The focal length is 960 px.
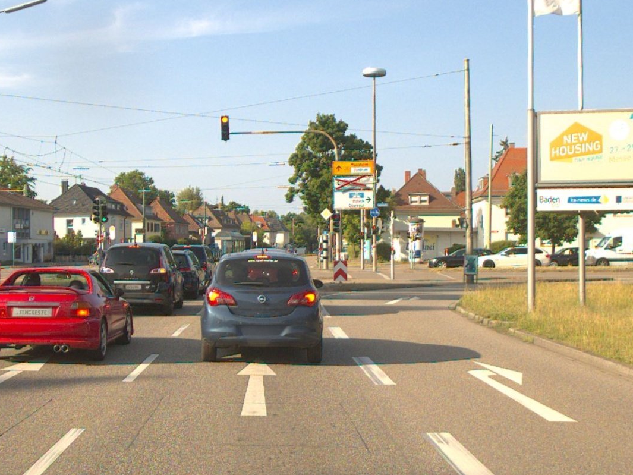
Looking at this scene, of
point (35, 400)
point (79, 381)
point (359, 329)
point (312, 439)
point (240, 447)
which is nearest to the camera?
point (240, 447)

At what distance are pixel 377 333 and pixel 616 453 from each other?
421 inches

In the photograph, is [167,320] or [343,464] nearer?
[343,464]

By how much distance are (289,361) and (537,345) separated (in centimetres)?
516

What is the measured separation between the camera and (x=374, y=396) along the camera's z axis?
10.3 meters

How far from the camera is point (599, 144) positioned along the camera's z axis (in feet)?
70.1

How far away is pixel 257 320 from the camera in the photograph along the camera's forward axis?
1272cm

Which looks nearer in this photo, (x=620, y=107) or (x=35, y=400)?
(x=35, y=400)

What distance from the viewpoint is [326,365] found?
12955 mm

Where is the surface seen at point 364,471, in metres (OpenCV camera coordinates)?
(0.34, 1.58, 6.78)

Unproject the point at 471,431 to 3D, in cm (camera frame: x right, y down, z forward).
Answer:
(133, 159, 836)

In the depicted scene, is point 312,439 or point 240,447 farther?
point 312,439

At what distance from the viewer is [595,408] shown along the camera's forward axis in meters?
9.79

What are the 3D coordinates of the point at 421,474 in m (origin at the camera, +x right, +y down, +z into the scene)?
(0.73, 1.58, 6.74)

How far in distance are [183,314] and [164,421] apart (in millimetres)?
13789

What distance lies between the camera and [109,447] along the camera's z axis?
7.34 m

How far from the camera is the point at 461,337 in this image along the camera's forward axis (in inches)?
695

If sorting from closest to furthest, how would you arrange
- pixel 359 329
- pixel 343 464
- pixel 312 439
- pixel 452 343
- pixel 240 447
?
pixel 343 464 → pixel 240 447 → pixel 312 439 → pixel 452 343 → pixel 359 329

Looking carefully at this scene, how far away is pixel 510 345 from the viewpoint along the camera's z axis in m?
16.4

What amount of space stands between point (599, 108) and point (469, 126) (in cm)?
2359

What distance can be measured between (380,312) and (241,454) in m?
17.0

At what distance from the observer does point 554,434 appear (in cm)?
836

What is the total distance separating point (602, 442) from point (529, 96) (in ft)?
47.5
